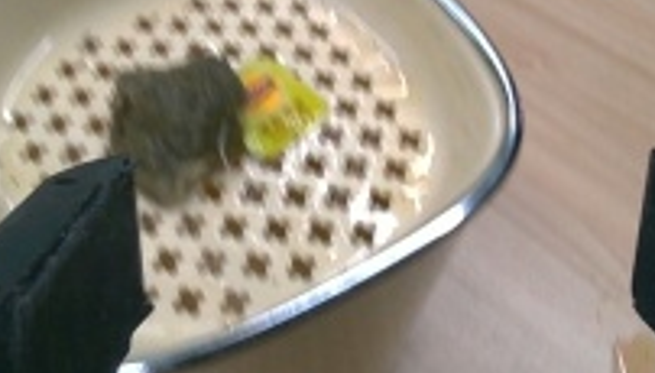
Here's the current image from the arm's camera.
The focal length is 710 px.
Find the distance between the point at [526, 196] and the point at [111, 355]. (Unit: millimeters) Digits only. 248
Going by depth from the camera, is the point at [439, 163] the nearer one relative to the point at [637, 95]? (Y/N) Y
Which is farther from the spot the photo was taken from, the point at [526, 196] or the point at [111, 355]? point at [526, 196]
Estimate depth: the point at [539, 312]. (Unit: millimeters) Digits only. 278
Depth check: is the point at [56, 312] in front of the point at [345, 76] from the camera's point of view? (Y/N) Y
